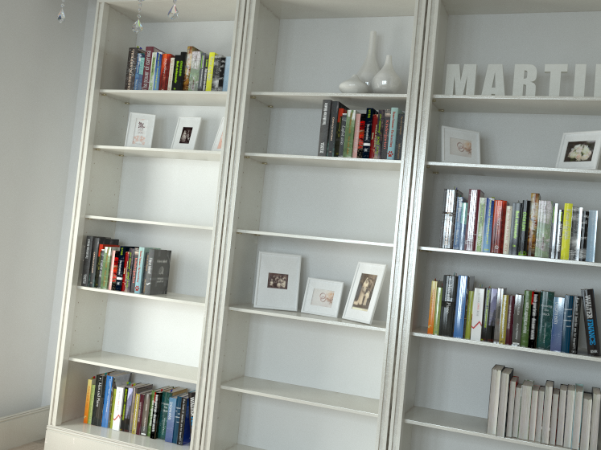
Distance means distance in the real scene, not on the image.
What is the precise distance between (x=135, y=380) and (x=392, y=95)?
89.8 inches

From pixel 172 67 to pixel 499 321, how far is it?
2.29 m

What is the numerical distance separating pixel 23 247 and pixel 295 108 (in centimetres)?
182

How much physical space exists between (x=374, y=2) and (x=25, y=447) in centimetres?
323

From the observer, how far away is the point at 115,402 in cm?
408

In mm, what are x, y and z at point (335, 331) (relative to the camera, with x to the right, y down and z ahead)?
(187, 575, 3873)

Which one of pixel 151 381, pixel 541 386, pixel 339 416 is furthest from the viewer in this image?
pixel 151 381

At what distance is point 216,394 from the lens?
370cm

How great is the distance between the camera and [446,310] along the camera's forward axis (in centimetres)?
336

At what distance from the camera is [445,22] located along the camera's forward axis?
3683mm

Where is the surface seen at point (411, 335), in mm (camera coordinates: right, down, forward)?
(533, 530, 3439)

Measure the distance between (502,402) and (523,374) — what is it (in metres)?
0.35

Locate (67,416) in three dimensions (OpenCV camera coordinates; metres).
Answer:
(-1.34, 1.11, 4.16)

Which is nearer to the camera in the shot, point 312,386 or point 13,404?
point 312,386

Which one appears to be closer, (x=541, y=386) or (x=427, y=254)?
(x=541, y=386)

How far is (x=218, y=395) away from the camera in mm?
3721

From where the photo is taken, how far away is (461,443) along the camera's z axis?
3.60 metres

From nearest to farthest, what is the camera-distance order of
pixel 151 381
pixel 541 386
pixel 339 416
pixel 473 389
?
pixel 541 386 → pixel 473 389 → pixel 339 416 → pixel 151 381

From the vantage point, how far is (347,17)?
3946 mm

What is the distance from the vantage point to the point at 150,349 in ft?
14.0

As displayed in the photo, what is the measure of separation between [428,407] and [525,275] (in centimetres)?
84

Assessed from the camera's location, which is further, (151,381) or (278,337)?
(151,381)

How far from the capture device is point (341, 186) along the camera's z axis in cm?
391
